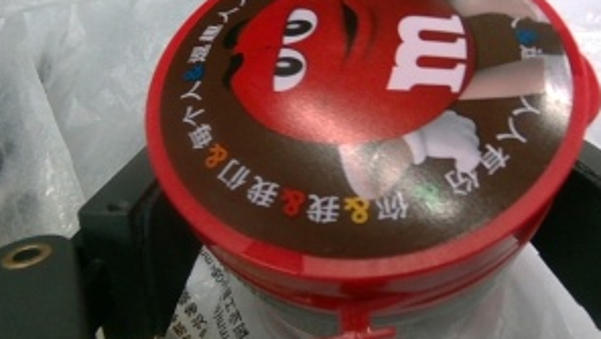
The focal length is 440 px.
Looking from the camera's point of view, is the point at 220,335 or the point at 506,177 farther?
the point at 220,335

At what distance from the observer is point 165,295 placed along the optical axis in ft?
0.221

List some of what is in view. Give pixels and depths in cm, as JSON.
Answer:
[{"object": "red tub", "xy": [366, 102], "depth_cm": 5.6}]

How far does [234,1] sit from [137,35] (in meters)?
0.085

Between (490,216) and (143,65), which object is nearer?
(490,216)

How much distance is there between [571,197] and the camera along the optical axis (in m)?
0.066

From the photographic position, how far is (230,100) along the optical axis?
62 millimetres

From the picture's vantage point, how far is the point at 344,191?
49 millimetres

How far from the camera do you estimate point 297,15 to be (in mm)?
67

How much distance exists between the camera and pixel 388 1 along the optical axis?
0.066 m

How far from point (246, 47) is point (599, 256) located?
0.060 meters

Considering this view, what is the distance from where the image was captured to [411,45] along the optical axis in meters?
0.060

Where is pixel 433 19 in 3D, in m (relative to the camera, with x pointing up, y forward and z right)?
(0.022, 0.062, 0.020)

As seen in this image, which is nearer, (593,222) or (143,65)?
(593,222)

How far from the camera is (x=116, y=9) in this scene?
0.481 ft

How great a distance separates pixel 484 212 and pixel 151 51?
0.408ft

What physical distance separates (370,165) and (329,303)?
1.6cm

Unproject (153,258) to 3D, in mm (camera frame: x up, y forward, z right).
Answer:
(-12, 64, -20)
